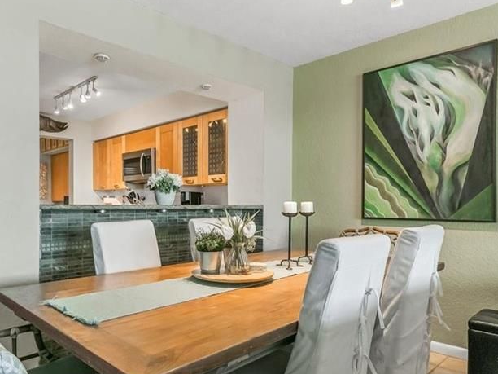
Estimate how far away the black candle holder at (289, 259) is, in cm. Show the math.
Edges: (288, 213), (288, 269)
True size ≈ 35.8 cm
Size in pixels = 269 - 213 = 56 px
Focal length ≈ 380 px
Distance = focal length · true size / size in pixels = 380 · 35.8 / 56 = 242.9 cm
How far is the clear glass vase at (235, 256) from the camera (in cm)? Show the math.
Edges: (235, 242), (235, 274)
True size ≈ 16.7 cm
Size in pixels = 274 - 242 = 32 px
Distance = focal length · true size / size in pixels = 380 · 16.7 / 32 = 198.3 cm
